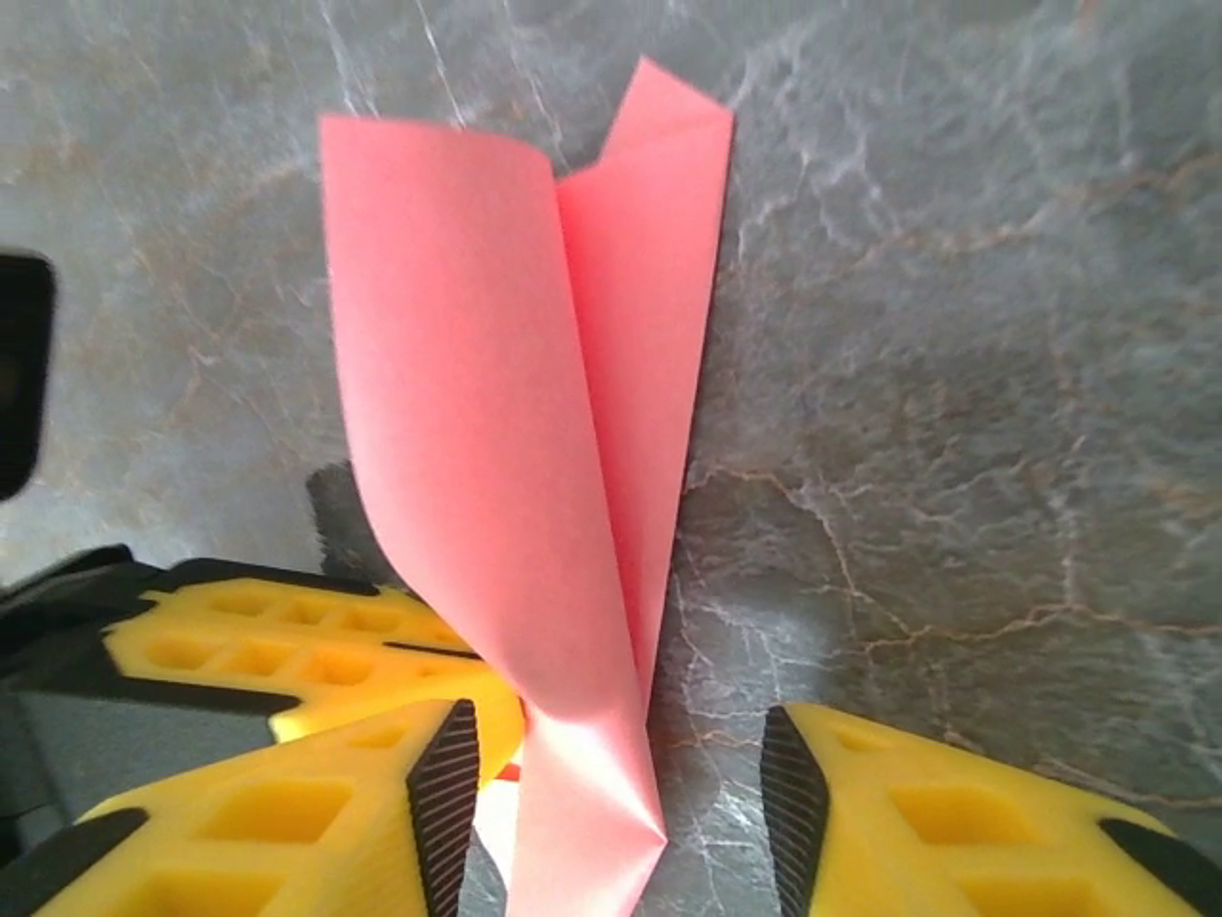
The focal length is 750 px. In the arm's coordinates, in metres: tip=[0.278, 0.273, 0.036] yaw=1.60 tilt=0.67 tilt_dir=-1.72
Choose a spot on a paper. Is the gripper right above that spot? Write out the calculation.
Paper: pixel (520, 314)
Going straight down, the gripper lands at: (702, 661)
Gap right in the image ≈ -0.019 m
Gap up in the image ≈ 0.050 m
Image right, in the arm's axes = (cos(yaw), sin(yaw)) = (cos(1.60), sin(1.60)) = (-0.029, 1.000)
Image up, in the arm's axes = (-sin(yaw), cos(yaw)) = (-1.000, -0.029)
Move = gap right × image right + gap up × image up = -0.019 × (-0.029, 1.000) + 0.050 × (-1.000, -0.029) = (-0.049, -0.020) m
New position = tip + move = (0.278, 0.273) + (-0.049, -0.020) = (0.229, 0.253) m
Length of the move = √((-0.049)² + (-0.020)²) = 0.053 m
Lined up (within 0.02 m)? 0.053 ≥ 0.02, so no
